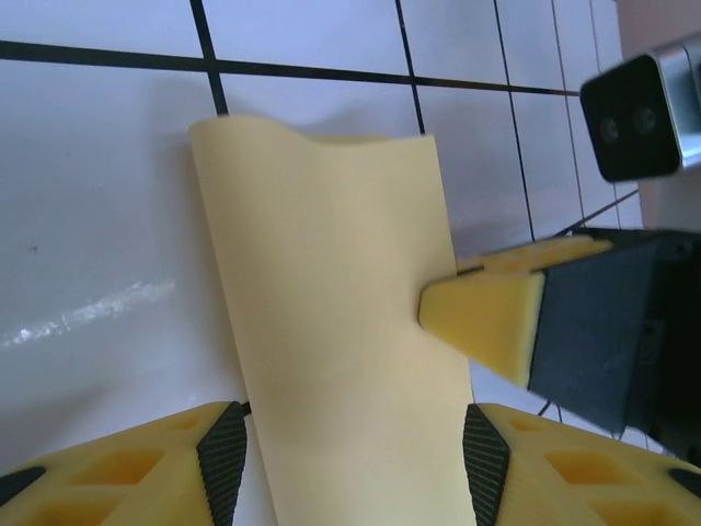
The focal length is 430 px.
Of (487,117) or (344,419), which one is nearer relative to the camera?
(344,419)

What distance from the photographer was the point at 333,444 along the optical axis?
131 mm

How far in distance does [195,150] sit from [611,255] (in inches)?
4.70

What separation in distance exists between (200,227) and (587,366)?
119mm

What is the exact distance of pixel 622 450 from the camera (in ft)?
0.223

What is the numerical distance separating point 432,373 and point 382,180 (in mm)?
70

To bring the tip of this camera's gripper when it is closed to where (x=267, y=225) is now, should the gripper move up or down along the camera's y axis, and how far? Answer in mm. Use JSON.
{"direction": "up", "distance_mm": 45}

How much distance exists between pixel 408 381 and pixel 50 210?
11.4cm

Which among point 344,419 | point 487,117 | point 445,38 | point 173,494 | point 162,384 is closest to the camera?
point 173,494

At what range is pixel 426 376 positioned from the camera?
15.4 cm

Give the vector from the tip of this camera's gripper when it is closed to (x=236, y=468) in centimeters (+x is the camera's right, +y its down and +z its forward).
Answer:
(-2.5, 0.8, -0.5)

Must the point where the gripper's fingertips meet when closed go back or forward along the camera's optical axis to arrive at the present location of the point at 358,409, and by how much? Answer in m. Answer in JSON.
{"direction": "forward", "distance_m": 0.042}

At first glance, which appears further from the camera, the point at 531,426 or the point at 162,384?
the point at 162,384

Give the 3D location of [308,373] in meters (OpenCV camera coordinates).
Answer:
(-0.012, 0.031, 0.126)

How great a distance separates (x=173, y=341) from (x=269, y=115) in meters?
0.076

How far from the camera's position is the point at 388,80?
0.596 feet

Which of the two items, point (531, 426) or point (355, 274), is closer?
point (531, 426)

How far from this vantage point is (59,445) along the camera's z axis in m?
0.096

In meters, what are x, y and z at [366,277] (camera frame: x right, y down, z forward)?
(0.006, 0.004, 0.137)

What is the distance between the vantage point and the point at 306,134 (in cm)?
14.9

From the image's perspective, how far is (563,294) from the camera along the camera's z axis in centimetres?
12.3

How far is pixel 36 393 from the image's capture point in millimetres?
93

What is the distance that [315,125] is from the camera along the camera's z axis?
0.153 metres

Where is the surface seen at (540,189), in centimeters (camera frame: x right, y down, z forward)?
(12.7, -5.1, 28.6)

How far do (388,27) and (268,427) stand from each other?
6.46 inches

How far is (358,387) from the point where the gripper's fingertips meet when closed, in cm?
4.2

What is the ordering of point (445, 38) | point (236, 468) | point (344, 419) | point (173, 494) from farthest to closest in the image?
1. point (445, 38)
2. point (344, 419)
3. point (236, 468)
4. point (173, 494)
